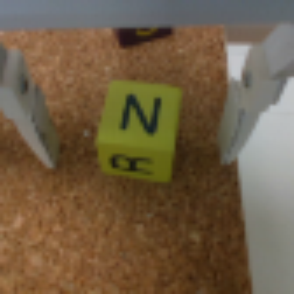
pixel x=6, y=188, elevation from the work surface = 0 millimetres
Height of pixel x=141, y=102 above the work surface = 34 millimetres
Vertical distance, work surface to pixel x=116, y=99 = 34 millimetres
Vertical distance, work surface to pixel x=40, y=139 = 18 millimetres
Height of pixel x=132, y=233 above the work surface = 0 millimetres
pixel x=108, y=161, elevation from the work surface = 16 millimetres
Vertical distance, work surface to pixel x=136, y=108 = 34 millimetres
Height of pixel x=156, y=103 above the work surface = 34 millimetres
